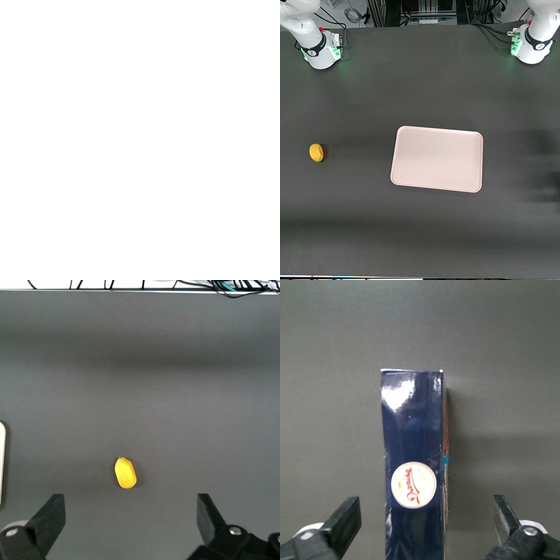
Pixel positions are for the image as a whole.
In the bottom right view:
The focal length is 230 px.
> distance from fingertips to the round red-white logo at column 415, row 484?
0.018 meters
